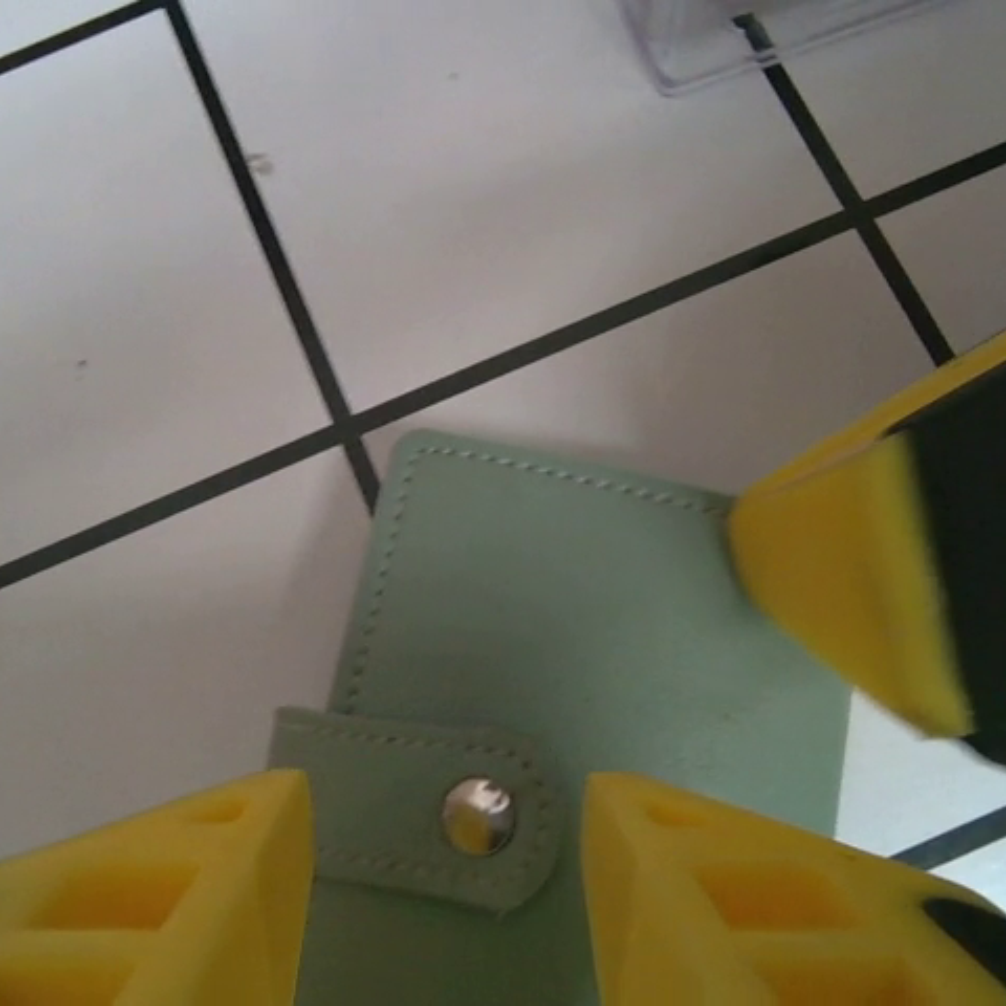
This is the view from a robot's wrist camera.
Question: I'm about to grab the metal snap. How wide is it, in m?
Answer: roughly 0.010 m

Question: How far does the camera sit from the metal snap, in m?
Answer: roughly 0.115 m

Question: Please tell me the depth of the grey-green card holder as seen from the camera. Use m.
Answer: roughly 0.126 m

